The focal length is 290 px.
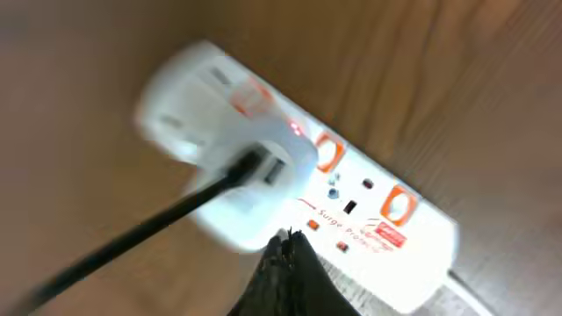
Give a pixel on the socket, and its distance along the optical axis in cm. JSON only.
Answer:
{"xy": [386, 224], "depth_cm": 16.6}

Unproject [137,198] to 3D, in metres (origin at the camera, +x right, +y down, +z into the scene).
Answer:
(-0.101, 0.030, 0.204)

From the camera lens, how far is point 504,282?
0.622 feet

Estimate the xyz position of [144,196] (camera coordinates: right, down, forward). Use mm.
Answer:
(-96, 28, 203)

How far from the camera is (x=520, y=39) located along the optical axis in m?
0.179

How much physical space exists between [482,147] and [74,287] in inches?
12.11

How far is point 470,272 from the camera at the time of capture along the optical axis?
19.0cm

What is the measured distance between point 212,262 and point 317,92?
14.0 cm

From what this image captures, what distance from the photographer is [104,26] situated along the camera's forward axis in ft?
0.643

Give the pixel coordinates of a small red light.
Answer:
(297, 130)

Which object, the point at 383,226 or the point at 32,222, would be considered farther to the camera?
the point at 32,222

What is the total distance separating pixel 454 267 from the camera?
191mm

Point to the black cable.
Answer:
(132, 237)

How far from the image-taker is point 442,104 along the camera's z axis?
0.610ft

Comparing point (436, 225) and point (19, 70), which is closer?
point (436, 225)

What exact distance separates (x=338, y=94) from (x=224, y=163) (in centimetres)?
9.5

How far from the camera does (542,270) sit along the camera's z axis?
18.7 centimetres

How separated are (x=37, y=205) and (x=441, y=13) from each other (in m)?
0.313

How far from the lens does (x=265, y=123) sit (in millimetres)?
138

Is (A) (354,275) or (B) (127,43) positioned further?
(B) (127,43)
